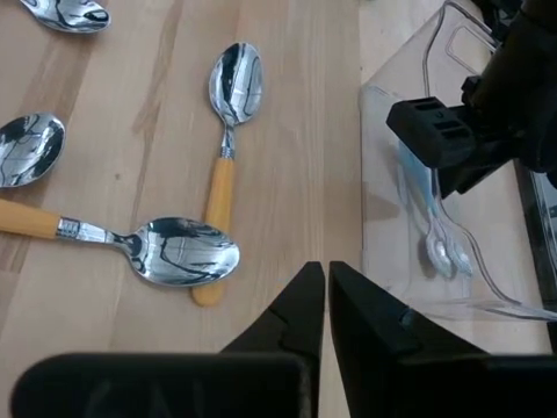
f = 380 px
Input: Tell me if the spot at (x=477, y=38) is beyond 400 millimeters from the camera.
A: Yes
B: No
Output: A: Yes
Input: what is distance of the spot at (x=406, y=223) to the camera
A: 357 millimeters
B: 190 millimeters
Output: A: 357 millimeters
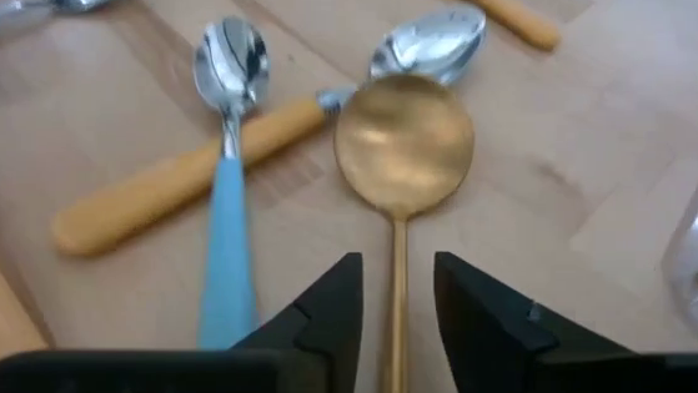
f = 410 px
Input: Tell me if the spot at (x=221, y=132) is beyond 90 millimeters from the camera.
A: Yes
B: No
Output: A: Yes
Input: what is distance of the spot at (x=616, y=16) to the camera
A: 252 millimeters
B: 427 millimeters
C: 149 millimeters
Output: A: 252 millimeters
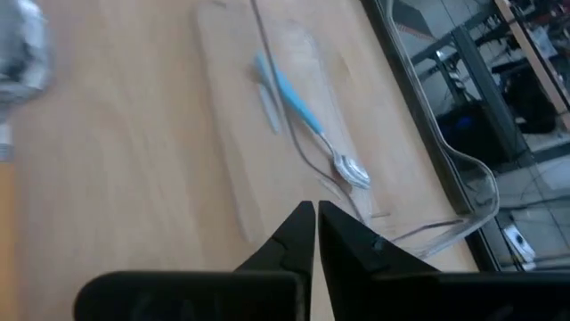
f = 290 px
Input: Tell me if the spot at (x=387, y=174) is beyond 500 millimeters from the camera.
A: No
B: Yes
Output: A: No
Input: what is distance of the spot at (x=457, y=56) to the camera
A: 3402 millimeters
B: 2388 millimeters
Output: B: 2388 millimeters
